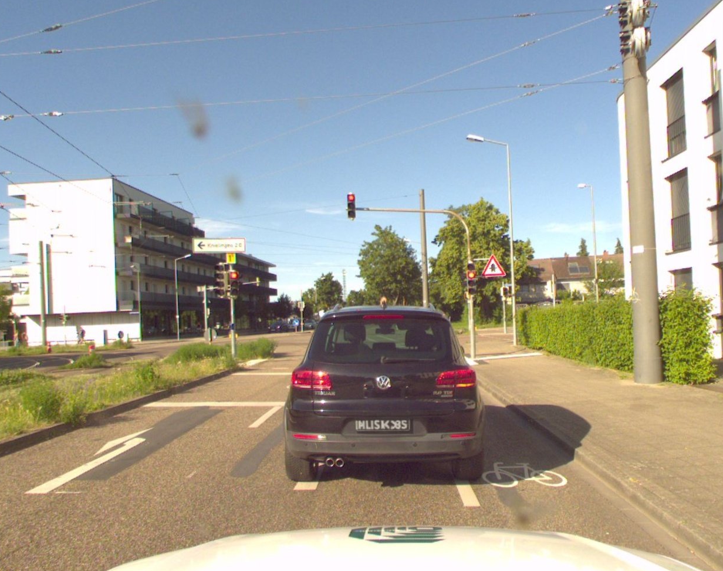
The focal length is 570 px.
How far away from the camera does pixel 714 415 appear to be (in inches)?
277

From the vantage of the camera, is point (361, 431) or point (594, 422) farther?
point (594, 422)

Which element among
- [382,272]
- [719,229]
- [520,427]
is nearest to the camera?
[520,427]

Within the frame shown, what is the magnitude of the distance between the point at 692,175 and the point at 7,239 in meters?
62.4

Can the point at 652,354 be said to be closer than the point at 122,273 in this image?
Yes

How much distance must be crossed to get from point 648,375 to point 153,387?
9520mm

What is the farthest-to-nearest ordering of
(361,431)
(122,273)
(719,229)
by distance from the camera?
(122,273)
(719,229)
(361,431)

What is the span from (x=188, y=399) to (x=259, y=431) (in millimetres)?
3803

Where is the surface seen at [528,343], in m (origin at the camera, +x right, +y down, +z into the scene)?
(6.42, 2.18, 21.48)

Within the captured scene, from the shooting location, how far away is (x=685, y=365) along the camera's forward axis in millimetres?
10107

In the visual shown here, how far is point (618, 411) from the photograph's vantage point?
776 centimetres

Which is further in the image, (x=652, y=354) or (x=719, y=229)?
(x=719, y=229)

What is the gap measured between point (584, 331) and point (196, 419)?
10.2 metres

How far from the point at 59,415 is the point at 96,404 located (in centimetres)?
155

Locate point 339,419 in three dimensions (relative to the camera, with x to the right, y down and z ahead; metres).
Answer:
(-0.18, 1.11, 4.75)

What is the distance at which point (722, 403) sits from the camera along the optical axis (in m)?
7.84

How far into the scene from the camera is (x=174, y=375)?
44.7 feet

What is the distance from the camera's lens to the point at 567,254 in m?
75.9

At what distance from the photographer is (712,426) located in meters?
6.39

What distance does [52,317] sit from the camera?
60472mm

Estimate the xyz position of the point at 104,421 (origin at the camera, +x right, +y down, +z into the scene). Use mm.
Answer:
(-3845, 2032, 8679)

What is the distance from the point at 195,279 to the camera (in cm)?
7432

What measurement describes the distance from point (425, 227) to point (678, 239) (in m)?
35.4
